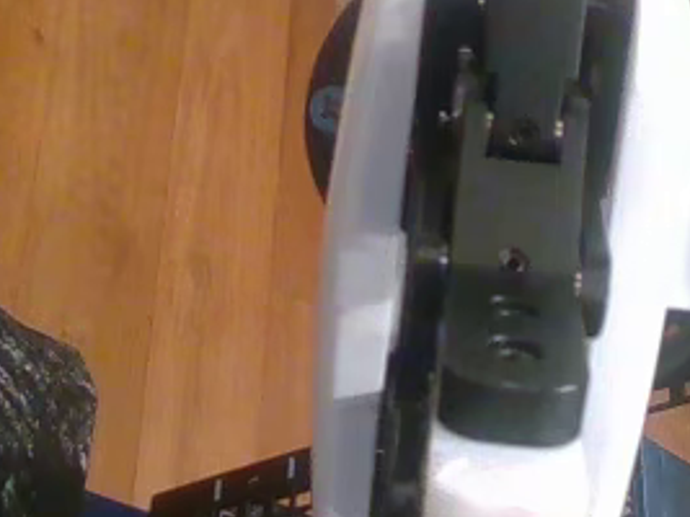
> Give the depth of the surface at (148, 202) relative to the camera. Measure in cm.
Maybe 217.3 centimetres.
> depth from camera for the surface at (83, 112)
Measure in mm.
Maybe 2128 millimetres.
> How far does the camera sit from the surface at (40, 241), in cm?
I'd say 199.4 centimetres.
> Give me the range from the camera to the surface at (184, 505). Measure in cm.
74.5 centimetres from the camera.
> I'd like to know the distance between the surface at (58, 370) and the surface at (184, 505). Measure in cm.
Roughly 12.1 centimetres in a straight line.
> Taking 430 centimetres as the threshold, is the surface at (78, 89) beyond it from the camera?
no
